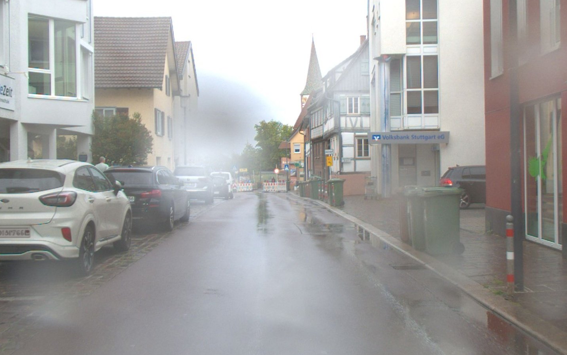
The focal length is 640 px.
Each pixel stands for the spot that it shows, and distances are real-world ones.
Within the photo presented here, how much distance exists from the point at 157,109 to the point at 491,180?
28.9 meters

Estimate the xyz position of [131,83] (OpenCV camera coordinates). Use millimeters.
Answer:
(-9119, -5396, 38149)

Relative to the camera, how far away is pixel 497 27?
44.1 feet

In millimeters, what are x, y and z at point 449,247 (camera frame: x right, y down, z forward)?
(2758, 1101, 10602)

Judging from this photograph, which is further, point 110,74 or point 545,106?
point 110,74

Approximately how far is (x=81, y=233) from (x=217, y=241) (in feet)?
15.5

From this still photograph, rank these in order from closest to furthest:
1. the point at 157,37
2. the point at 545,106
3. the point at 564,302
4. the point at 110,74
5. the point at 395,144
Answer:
the point at 564,302
the point at 545,106
the point at 395,144
the point at 110,74
the point at 157,37

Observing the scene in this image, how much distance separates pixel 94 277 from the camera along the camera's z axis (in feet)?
27.1

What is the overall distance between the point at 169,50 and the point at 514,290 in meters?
40.4

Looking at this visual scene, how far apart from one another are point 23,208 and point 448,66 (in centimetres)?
2219

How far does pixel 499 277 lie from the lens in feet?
26.7

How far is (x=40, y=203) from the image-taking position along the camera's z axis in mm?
8085

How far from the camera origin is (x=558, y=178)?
34.6 ft

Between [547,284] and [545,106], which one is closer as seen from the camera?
[547,284]

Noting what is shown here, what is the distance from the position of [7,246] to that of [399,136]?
2105 cm

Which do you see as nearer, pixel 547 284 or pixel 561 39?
pixel 547 284

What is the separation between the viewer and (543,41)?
34.8 feet

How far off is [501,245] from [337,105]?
104ft

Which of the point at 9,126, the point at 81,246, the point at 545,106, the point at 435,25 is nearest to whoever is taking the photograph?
the point at 81,246

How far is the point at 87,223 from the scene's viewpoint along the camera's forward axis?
8522 millimetres

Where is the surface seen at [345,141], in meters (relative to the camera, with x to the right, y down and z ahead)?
(4.12, -2.31, 42.53)

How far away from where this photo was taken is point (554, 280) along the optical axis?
8.06 metres

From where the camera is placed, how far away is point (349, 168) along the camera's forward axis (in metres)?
42.6
